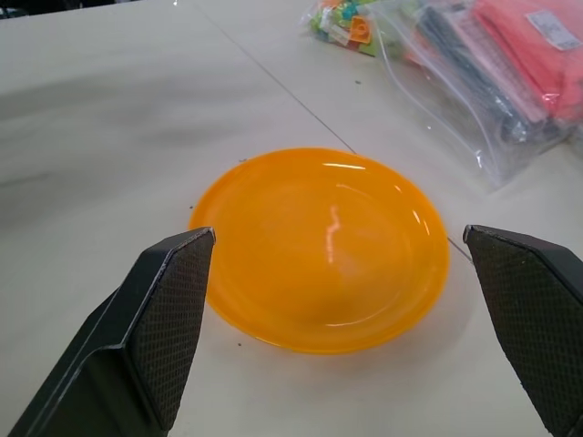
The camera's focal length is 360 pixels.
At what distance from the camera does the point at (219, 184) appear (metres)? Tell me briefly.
Looks like 0.319 m.
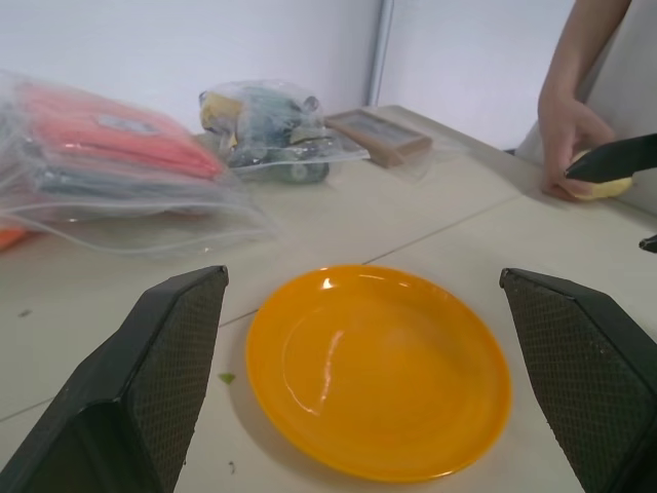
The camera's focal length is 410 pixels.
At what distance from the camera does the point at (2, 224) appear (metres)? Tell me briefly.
Looks like 0.311 m.
